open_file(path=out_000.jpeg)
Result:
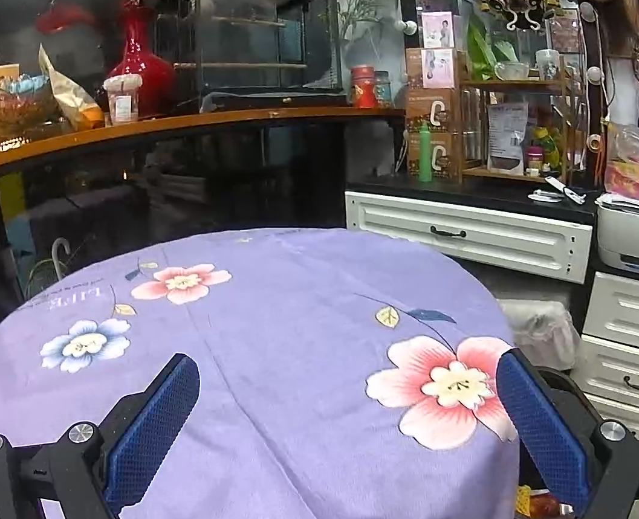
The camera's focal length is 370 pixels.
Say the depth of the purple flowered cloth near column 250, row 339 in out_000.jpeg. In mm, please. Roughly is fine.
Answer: 411
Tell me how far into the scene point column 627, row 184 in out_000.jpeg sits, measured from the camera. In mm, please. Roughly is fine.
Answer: 646
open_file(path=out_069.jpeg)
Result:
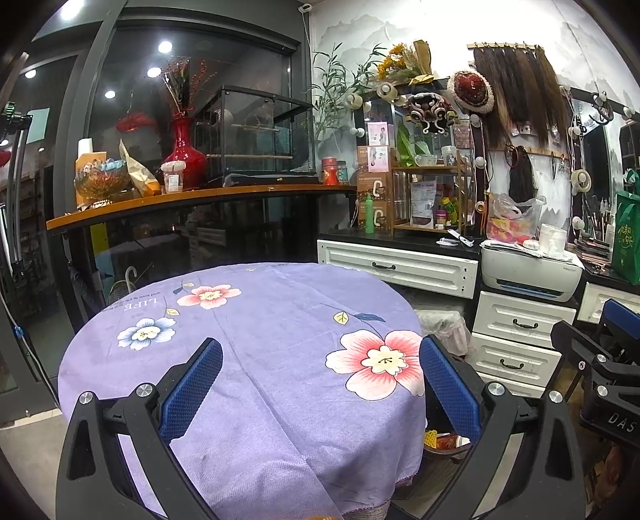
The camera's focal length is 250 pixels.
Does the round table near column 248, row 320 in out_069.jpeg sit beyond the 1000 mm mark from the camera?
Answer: no
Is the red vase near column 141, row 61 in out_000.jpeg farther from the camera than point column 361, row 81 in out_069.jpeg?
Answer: no
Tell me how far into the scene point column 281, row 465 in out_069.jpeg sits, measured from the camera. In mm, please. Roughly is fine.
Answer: 169
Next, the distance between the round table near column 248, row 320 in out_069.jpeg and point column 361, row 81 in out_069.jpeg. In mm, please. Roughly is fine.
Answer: 1520
